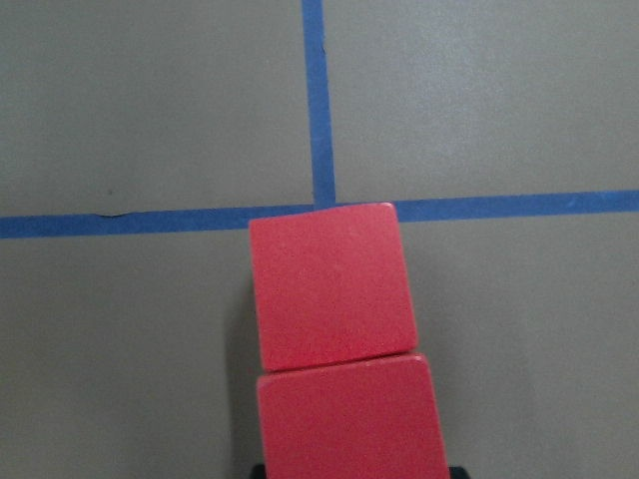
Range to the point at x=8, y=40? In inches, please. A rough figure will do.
9

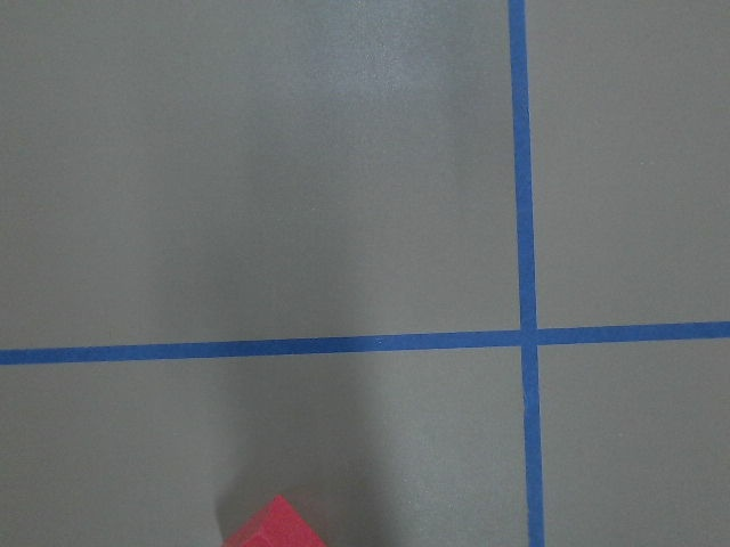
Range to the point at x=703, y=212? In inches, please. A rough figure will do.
13

